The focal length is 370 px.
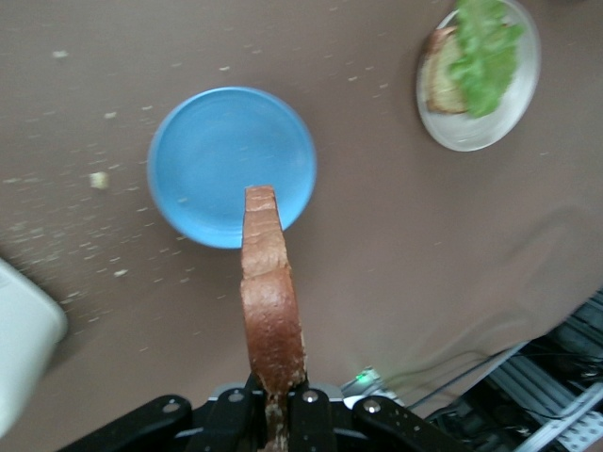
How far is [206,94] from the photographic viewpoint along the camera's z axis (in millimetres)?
405

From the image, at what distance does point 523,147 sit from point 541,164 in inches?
2.29

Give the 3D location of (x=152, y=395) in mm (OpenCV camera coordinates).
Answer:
(-232, 253, 551)

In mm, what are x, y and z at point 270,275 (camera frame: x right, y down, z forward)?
(-11, 14, 116)

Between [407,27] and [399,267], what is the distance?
35.6cm

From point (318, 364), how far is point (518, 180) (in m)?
0.469

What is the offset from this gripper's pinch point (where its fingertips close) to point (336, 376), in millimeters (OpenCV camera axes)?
(69, 202, 494)

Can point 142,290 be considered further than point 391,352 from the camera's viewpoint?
No

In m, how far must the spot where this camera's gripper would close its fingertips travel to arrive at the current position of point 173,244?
0.355

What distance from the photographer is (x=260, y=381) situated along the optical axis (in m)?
0.125

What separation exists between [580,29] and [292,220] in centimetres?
52.8

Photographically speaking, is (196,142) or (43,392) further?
(43,392)

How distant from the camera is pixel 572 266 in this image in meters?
0.754

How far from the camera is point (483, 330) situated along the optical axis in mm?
739

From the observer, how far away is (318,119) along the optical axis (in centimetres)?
47.7

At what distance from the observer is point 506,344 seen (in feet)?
2.562

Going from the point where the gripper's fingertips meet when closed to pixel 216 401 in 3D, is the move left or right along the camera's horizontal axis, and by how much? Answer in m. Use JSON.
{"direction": "left", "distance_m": 0.018}

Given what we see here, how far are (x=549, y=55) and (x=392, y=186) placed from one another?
31.4 cm

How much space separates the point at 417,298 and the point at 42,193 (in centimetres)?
57.7

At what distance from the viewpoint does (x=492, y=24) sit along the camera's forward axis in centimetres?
47.2

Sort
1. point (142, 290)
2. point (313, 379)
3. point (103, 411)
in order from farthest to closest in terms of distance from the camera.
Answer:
point (313, 379)
point (103, 411)
point (142, 290)

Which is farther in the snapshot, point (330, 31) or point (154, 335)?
point (154, 335)

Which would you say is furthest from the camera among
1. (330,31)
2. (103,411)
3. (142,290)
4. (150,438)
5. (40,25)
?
(103,411)

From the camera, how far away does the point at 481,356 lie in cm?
77.0

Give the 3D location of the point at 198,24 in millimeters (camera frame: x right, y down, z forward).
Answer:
(-116, -225, 397)

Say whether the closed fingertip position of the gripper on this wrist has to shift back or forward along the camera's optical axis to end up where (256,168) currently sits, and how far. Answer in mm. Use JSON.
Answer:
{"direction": "forward", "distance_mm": 304}

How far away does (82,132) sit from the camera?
399 millimetres
